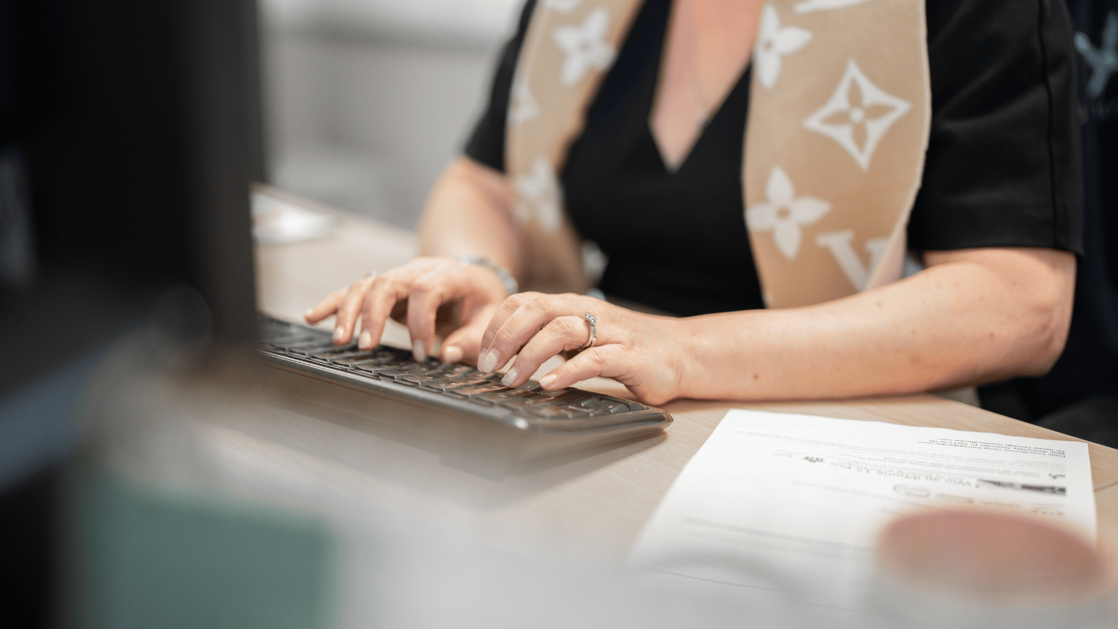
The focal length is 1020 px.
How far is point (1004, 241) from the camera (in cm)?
78.4
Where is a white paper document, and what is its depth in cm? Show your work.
Position in the image: (841, 497)
Endpoints: (646, 527), (1089, 463)
Apparent size = √((1089 - 646)² + (527 - 463)²) = 448 px
Real size ≈ 25.8 cm
Depth = focal length · real size / apparent size = 1020 · 25.8 / 448 = 58.7 cm
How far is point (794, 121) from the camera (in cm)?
89.2
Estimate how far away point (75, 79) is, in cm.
40.3
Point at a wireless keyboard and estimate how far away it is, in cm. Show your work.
Position in the image: (447, 398)
Endpoints: (266, 360), (662, 428)
Apparent size = √((662 - 266)² + (428 - 360)²) = 402 px
Real size ≈ 25.4 cm
Depth = focal length · real size / apparent size = 1020 · 25.4 / 402 = 64.4 cm
